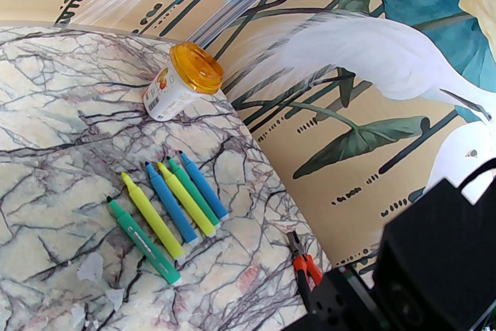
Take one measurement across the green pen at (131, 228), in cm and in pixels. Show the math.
Real size ≈ 12.3 cm
Endpoints: (106, 197), (178, 285)
Size in pixels = √((178 − 106)² + (285 − 197)²) = 114 px
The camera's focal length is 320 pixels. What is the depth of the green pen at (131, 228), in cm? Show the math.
Distance from the camera = focal length × real size ÷ size in pixels = 320 × 12.3 ÷ 114 = 34.5 cm
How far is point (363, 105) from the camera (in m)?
0.641
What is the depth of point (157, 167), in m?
0.418
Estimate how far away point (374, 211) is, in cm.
69.8
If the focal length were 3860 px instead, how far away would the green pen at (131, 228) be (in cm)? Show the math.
Distance from the camera = focal length × real size ÷ size in pixels = 3860 × 12.3 ÷ 114 = 416.5 cm
